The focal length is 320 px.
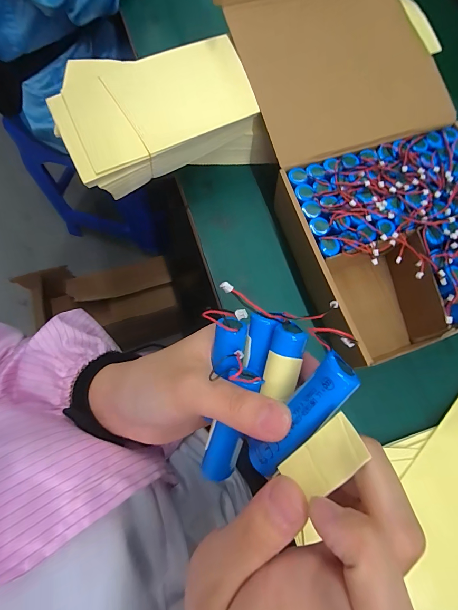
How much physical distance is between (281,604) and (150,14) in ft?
2.281

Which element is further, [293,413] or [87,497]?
[87,497]

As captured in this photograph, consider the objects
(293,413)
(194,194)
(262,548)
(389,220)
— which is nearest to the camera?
(262,548)

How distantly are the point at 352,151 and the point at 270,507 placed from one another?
0.300 m

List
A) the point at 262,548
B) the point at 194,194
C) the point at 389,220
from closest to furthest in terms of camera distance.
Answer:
the point at 262,548, the point at 389,220, the point at 194,194

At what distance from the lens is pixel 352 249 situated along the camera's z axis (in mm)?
267

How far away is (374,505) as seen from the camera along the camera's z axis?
11.5 centimetres

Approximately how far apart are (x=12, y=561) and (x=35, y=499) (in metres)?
0.024

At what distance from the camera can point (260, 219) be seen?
0.359 meters

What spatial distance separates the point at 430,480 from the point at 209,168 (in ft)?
1.257

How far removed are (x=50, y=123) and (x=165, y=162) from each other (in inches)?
19.37

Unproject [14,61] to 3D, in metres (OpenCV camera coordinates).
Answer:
(-0.384, -0.447, 0.548)

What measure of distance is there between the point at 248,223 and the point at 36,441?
273mm

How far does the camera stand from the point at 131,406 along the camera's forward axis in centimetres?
19.0

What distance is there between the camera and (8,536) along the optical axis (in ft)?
0.575

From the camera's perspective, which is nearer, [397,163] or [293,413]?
[293,413]

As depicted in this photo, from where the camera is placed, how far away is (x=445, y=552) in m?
0.262

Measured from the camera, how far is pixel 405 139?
292 mm

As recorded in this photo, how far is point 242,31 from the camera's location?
330mm

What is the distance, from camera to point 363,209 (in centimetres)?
27.4

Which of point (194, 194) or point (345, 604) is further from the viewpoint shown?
point (194, 194)

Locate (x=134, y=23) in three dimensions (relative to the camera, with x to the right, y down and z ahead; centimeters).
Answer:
(-15.6, -47.5, 48.7)

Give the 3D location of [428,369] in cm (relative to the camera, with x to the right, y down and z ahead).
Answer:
(19.1, 5.7, 29.8)
